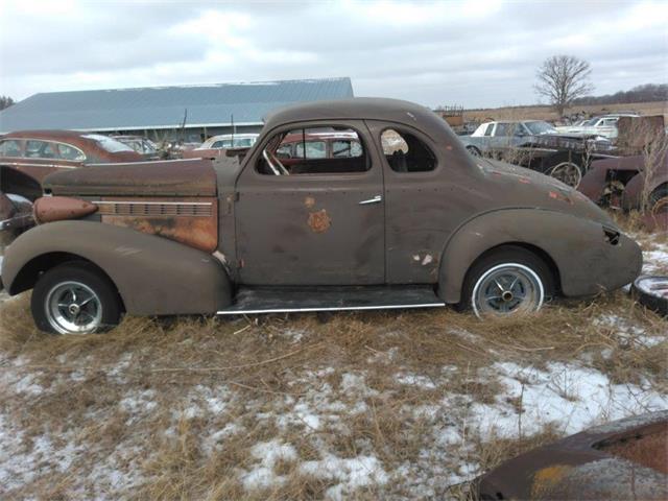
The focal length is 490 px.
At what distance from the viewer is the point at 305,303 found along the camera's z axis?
3.89 metres

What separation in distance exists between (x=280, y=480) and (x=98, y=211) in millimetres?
2890

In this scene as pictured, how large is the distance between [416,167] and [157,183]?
2.21 metres

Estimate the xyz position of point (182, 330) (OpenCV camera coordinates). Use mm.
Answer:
(-1246, 655, 4004)

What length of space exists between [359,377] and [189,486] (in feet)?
4.34

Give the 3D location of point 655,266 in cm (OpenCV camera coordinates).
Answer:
(360, 18, 545)

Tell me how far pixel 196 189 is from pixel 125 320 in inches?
48.9

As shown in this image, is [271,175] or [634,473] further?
[271,175]

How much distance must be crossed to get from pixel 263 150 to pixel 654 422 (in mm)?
3153

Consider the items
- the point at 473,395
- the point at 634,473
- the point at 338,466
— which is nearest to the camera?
the point at 634,473

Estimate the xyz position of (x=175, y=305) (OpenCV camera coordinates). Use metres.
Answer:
(-1.26, 0.44, 3.90)

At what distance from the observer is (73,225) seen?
13.0ft

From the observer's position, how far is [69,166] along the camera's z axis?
32.2ft

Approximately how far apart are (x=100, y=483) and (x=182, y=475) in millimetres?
413

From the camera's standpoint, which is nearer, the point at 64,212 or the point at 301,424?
the point at 301,424

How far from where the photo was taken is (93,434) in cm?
282

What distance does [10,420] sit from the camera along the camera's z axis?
3.04 m

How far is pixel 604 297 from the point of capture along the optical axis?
14.4ft

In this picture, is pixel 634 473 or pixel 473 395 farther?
pixel 473 395

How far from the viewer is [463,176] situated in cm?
397

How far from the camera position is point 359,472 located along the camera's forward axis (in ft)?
8.10

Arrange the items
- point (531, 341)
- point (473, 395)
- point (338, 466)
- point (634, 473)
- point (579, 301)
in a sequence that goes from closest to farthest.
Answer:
point (634, 473) → point (338, 466) → point (473, 395) → point (531, 341) → point (579, 301)

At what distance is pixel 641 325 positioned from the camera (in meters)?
3.98
